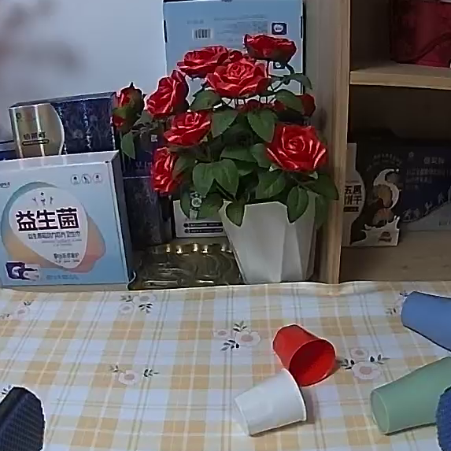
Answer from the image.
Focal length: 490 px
How wide is the white cup at [276, 402] where the fingers would close on it? -> The white cup at [276, 402]: about 2.7 inches.
I want to know how far the red cup at [307, 356] is from the blue cup at [446, 321]. -> Just about 7.6 inches.
Of the red cup at [307, 356] and the green cup at [407, 402], which lies nearer to the camera? -> The green cup is closest.
Of the white cup at [276, 402] and the rose pot at [271, 249], which is a longer way from the camera? -> The rose pot, I'd say.
